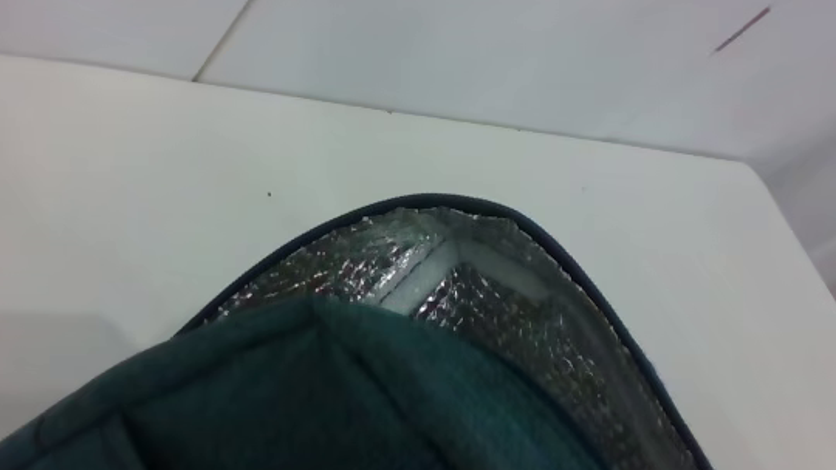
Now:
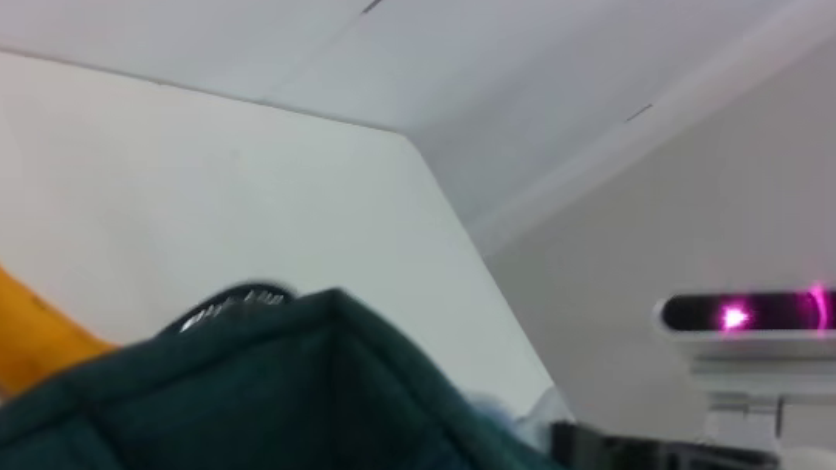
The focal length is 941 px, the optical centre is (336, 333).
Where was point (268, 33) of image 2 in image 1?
[622, 77]
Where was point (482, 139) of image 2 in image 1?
[833, 164]
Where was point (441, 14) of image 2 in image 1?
[798, 47]
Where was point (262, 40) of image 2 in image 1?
[615, 84]
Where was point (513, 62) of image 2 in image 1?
out of view
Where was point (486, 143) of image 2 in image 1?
out of view
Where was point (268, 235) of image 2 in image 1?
[614, 264]
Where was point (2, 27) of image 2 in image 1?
[399, 91]
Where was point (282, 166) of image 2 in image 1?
[626, 198]
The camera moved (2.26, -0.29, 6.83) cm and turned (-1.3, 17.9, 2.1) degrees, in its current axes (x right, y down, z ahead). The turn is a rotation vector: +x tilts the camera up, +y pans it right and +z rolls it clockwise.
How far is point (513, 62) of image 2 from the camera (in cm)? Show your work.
Match in image 1: out of view, so can't triangulate
Depth by eye ≈ 80.5 cm
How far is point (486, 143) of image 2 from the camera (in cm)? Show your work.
Match in image 1: out of view, so can't triangulate
Depth by eye ≈ 97.7 cm
